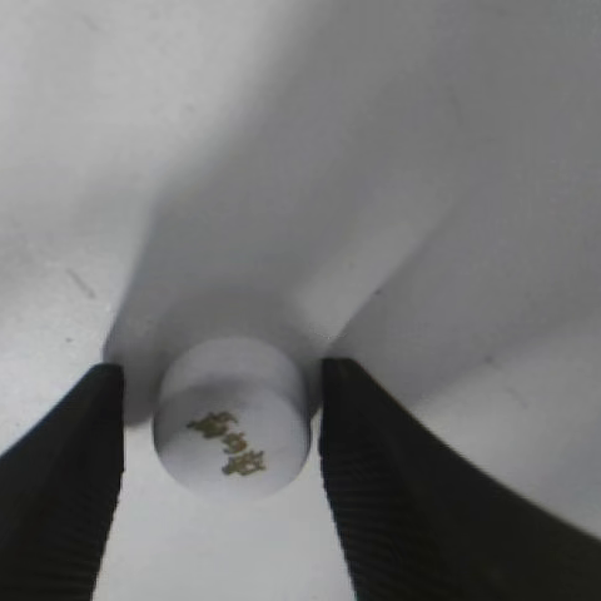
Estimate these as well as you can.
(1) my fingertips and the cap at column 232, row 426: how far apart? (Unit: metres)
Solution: 0.019 metres.
